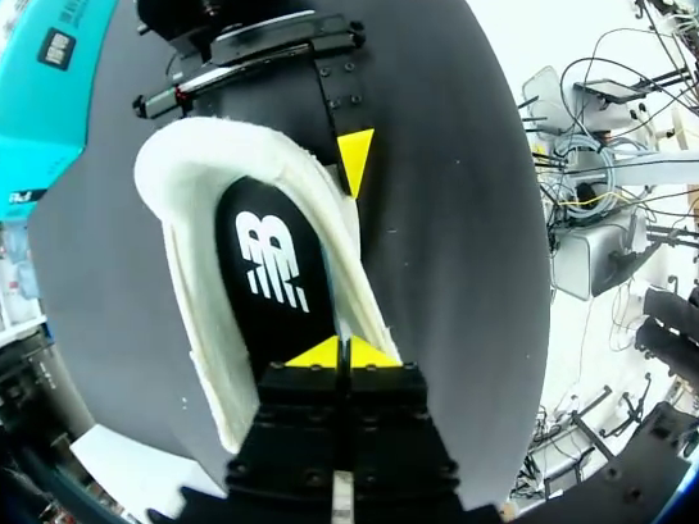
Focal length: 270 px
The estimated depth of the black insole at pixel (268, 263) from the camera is 13 cm.
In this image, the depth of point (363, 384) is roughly 8 cm.
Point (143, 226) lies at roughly 18 cm from the camera.
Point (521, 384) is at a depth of 19 cm.
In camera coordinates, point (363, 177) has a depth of 17 cm.
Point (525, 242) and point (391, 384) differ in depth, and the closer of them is point (391, 384).
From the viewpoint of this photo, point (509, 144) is 16 cm away.
